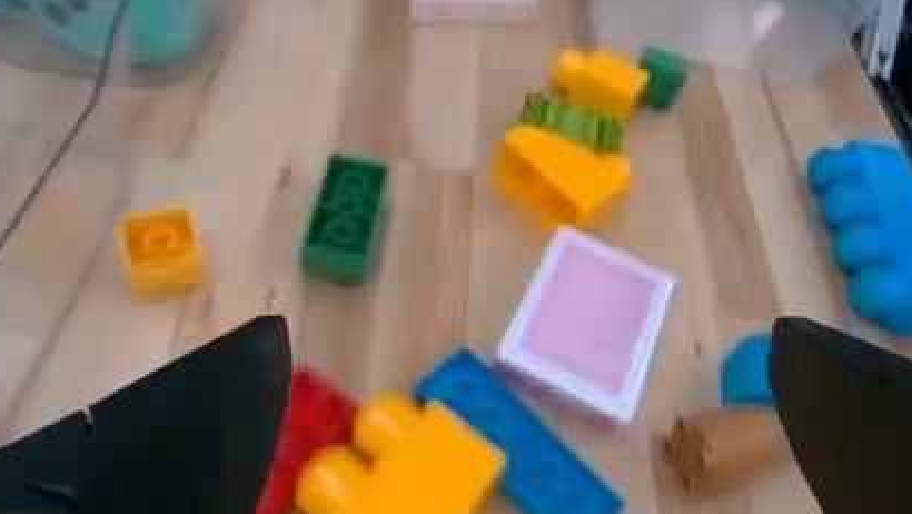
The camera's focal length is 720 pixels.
Side to side, the width of the pink card is about 6.9cm.
